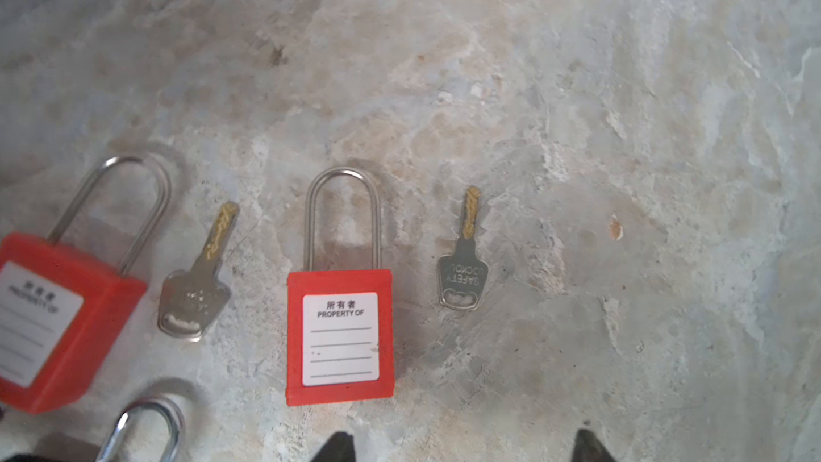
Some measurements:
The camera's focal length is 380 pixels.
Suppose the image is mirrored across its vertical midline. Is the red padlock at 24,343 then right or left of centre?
Right.
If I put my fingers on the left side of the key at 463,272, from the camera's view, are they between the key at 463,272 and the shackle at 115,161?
Yes.
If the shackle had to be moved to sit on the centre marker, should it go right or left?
Right.
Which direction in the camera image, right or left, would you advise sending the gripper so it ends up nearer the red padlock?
Left.
